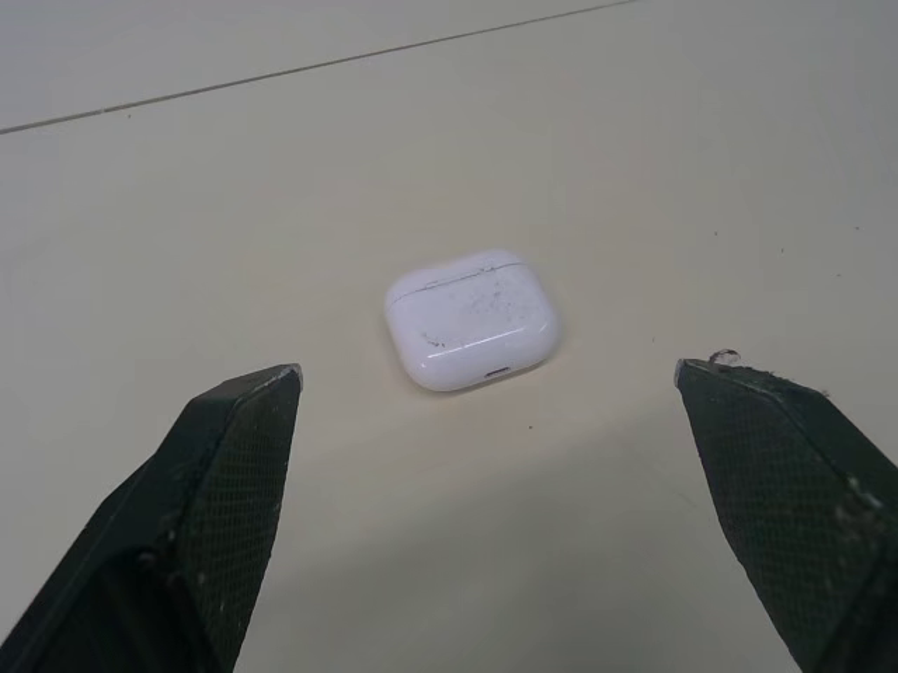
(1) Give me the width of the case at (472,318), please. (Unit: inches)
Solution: 2.1 in or so.
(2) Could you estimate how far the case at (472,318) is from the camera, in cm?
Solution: About 17.7 cm from the camera.
